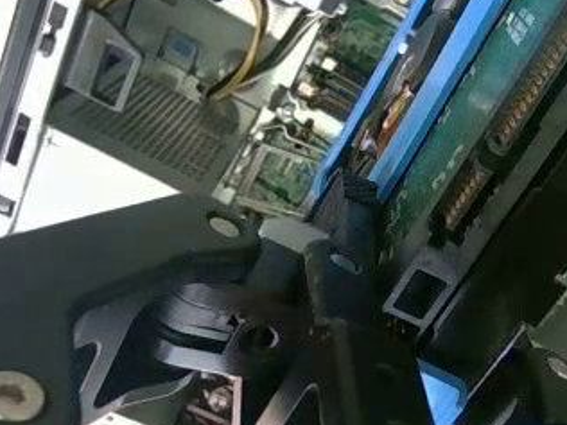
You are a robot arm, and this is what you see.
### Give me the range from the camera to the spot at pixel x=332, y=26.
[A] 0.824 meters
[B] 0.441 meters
[B] 0.441 meters

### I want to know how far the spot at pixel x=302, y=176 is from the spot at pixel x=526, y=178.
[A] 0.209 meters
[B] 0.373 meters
[B] 0.373 meters

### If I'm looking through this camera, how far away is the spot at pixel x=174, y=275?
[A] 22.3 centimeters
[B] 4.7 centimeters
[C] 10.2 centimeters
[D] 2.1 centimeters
[C] 10.2 centimeters

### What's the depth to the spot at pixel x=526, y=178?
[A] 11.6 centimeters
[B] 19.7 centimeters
[A] 11.6 centimeters

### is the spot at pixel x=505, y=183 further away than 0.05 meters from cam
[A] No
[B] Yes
[B] Yes

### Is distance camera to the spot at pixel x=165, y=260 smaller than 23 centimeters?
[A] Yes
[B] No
[A] Yes

